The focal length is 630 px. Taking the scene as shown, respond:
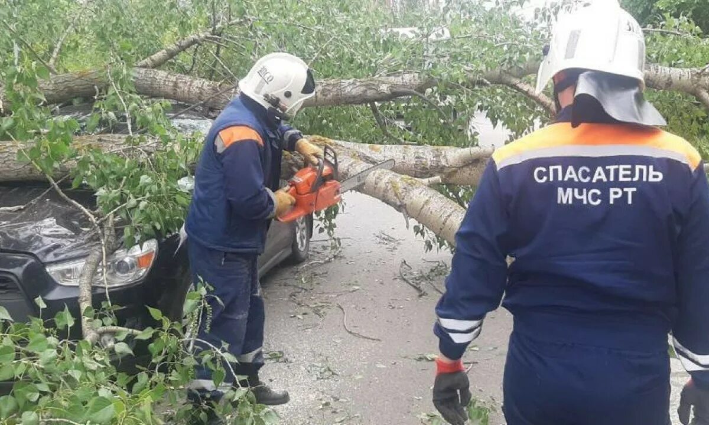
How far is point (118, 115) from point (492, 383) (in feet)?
9.91

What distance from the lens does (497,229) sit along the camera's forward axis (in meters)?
1.72

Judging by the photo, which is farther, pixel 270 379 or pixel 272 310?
pixel 272 310

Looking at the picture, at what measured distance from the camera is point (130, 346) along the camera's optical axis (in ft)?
9.25

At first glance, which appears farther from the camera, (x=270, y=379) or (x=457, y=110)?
(x=457, y=110)

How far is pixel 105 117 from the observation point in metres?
3.55

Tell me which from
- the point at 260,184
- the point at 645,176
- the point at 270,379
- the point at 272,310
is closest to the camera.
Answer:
the point at 645,176

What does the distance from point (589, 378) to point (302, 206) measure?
1.85m

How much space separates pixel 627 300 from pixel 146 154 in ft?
8.62

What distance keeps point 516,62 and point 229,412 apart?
2.93 m

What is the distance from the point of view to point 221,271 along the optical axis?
302cm

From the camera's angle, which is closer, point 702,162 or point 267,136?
point 702,162

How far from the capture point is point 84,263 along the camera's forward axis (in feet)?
9.77

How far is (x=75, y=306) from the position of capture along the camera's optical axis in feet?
9.51

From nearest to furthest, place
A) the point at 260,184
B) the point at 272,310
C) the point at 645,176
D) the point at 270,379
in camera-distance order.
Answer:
the point at 645,176, the point at 260,184, the point at 270,379, the point at 272,310

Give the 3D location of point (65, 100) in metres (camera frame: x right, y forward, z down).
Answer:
(-2.17, 4.72, -0.84)

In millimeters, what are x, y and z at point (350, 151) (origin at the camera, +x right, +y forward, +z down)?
(-27, 3834, -369)

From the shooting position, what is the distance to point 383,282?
508cm

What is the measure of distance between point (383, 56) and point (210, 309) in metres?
2.77

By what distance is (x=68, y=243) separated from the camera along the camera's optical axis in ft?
10.1

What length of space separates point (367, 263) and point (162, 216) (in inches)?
105

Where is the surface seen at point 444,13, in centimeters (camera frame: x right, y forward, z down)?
(68, 481, -152)

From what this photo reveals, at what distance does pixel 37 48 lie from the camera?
464cm
